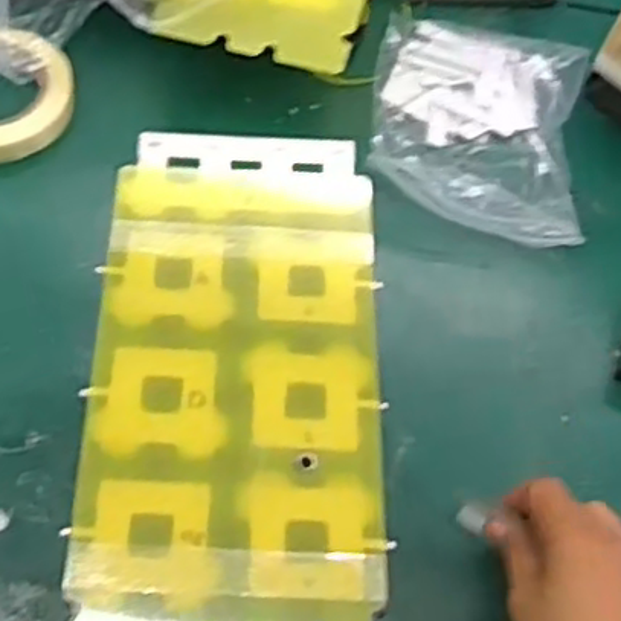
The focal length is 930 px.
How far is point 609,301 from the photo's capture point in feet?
2.141

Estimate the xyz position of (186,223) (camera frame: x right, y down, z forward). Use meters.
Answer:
(-0.066, -0.046, 0.492)

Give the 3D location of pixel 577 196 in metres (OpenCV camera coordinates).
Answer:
(0.192, -0.082, 0.677)

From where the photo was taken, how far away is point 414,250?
2.146 feet

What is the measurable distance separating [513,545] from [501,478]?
76mm

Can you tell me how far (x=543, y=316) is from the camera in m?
0.637

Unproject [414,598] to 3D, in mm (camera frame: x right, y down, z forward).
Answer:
(60, 167, 538)

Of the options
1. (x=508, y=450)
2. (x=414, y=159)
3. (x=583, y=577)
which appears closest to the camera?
(x=583, y=577)

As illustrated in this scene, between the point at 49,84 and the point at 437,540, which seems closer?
the point at 437,540

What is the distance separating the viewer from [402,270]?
0.648 m

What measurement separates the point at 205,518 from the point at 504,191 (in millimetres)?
373

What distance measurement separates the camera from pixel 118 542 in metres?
0.401

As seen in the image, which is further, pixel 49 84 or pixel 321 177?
pixel 49 84

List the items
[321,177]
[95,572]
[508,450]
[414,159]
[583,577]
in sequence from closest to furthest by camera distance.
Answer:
[95,572], [583,577], [321,177], [508,450], [414,159]

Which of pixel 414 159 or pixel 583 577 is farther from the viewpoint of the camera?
pixel 414 159

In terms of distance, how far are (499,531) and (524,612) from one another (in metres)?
0.059

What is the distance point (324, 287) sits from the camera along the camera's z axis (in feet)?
1.566

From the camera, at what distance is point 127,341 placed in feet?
1.477

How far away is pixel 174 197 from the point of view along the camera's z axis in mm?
498

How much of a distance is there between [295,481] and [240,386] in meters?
0.054

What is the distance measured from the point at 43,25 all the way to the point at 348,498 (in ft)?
1.453

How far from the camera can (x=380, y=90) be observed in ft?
2.339

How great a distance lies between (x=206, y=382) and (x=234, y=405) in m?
0.018
